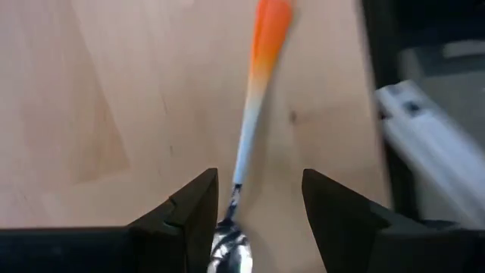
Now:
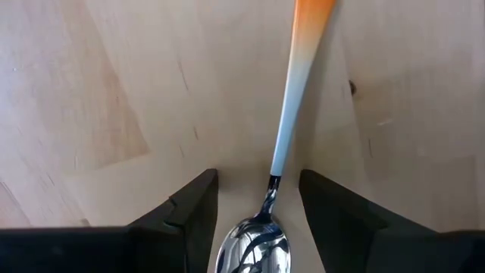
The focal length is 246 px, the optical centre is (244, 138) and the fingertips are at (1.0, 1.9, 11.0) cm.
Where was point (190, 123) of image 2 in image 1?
[167, 142]
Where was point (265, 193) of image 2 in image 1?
[229, 201]
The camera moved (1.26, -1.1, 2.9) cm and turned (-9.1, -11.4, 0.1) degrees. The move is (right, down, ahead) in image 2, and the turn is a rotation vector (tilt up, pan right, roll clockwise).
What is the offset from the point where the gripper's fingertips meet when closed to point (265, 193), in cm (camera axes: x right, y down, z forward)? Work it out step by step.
In image 1: (229, 201)
Lens distortion: small
Without the rotation = (229, 201) rotated by (9.1, 11.4, -0.1) degrees = (278, 161)
Parallax in y = 161 − 193 = -32 px
Pixels from centre = 161 − 138 = 23 px
Depth = (focal length × move down − pixels from centre × move ahead) ÷ parallax = (246 × (-1.1) − 23 × 2.9) ÷ (-32) = (-270.6 − 66.7) ÷ (-32) = -337.3 ÷ (-32) = 10.5 cm
Right of the camera = (x − centre x) × depth ÷ focal length = (265 − 244) × 10.5 ÷ 246 = 0.9 cm
Down from the camera = (y − centre y) × depth ÷ focal length = (193 − 138) × 10.5 ÷ 246 = 2.3 cm
From the fingertips = (right, down, depth) − fingertips = (0.9, 2.3, 10.5) − (1.0, 1.9, 11.0) = (-0.1, 0.4, -0.5) cm
Would the fingertips close on that exact spot? yes
